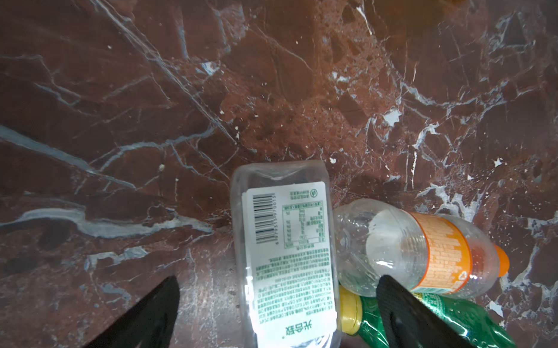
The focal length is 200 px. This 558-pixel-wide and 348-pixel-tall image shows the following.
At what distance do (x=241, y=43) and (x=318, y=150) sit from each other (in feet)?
0.340

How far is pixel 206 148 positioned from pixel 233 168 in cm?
2.5

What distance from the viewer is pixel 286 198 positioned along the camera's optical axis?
124mm

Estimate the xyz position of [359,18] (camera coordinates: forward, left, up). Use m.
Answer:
(0.192, -0.077, 0.139)

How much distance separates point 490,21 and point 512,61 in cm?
5.4

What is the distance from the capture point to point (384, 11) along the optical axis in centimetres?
19.9

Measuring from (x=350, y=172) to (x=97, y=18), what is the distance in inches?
8.63

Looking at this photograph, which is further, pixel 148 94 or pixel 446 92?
pixel 446 92

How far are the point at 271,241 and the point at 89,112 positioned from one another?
0.476 ft

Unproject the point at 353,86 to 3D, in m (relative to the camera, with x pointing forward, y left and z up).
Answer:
(0.188, -0.070, 0.077)

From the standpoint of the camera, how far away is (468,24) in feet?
0.755

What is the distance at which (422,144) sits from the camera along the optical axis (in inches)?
8.20

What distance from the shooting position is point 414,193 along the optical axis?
0.204 metres

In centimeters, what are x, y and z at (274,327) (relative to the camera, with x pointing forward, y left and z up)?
(12.1, 0.3, -8.7)

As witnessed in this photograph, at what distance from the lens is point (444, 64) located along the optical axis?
21.9 centimetres

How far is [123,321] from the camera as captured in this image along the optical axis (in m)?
0.067

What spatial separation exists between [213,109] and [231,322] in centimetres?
15.4

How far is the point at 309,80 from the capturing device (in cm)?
17.7

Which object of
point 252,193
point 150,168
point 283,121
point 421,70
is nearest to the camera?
point 252,193

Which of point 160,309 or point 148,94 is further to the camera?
point 148,94

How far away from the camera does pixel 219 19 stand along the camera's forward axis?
158 mm

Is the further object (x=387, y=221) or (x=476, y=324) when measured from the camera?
(x=476, y=324)

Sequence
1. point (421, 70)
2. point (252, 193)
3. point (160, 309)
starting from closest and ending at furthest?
point (160, 309), point (252, 193), point (421, 70)
